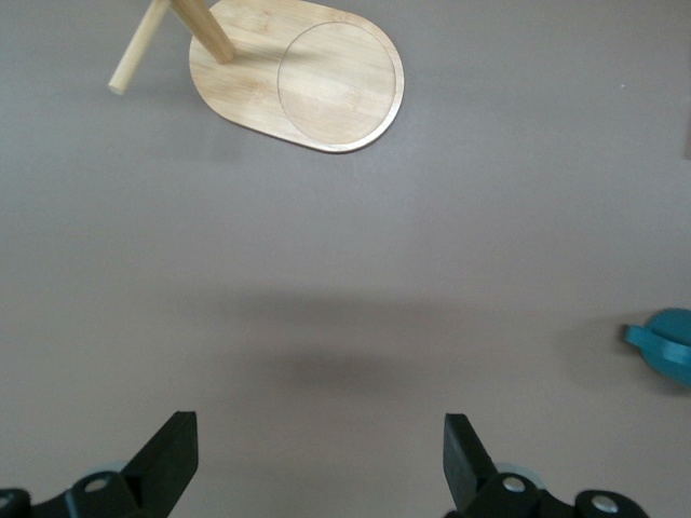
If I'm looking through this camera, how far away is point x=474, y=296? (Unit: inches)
~17.7 inches
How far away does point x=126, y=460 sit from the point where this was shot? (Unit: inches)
~18.5 inches
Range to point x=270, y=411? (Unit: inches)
~18.3 inches
